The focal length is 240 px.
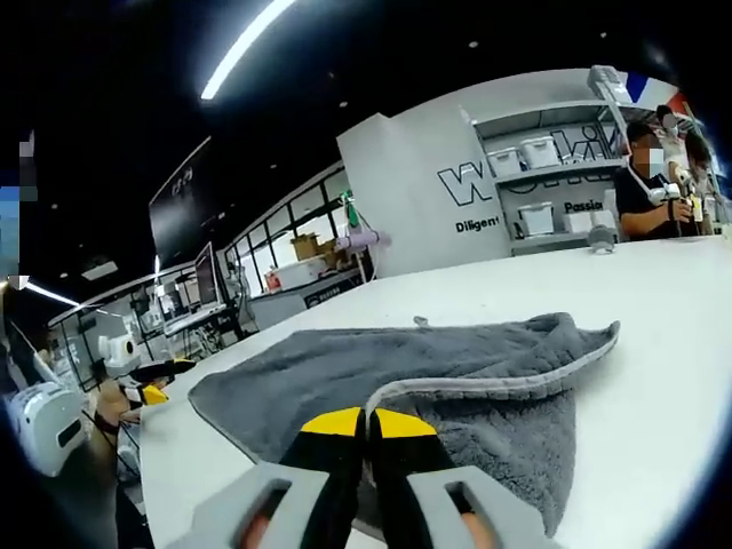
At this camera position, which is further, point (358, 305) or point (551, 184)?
point (551, 184)

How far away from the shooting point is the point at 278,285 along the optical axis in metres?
2.552

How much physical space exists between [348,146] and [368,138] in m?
0.334

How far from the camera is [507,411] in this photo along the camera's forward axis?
0.150 meters

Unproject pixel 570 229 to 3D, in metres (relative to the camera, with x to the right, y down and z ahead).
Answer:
(1.876, -0.609, 1.594)

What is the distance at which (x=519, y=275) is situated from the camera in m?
0.560

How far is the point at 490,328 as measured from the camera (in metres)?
0.320

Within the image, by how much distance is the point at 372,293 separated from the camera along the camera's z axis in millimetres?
893

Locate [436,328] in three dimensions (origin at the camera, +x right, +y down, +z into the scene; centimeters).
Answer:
(11.2, 5.8, 38.8)

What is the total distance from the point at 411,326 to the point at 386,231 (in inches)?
112.26

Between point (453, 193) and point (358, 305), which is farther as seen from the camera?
point (453, 193)

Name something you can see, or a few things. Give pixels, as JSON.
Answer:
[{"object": "towel", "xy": [458, 383]}]

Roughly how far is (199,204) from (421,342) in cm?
87.1

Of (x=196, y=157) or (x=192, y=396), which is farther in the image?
(x=196, y=157)

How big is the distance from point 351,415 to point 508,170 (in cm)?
246.7

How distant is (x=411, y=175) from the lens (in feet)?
9.216

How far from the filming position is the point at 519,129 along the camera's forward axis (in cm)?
182.9

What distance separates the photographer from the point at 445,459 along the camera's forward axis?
0.061m
